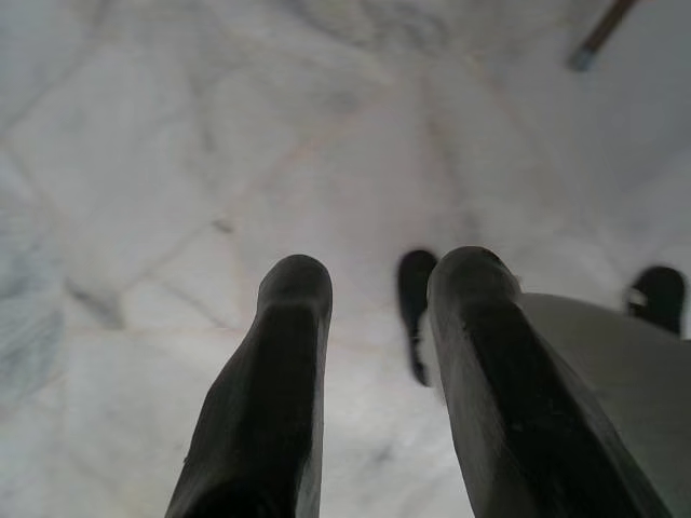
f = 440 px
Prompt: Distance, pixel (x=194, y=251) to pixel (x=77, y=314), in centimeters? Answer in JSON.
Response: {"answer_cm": 20.4}

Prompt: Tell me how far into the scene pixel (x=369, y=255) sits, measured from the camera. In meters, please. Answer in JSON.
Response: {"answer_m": 0.608}

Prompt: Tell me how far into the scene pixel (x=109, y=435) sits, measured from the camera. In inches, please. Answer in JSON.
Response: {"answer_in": 25.8}

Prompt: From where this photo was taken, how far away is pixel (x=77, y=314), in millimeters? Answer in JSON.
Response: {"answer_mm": 642}

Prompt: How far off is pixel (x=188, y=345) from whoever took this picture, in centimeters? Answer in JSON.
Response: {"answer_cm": 63.3}

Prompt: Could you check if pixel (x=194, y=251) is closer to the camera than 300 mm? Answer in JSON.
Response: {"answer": false}

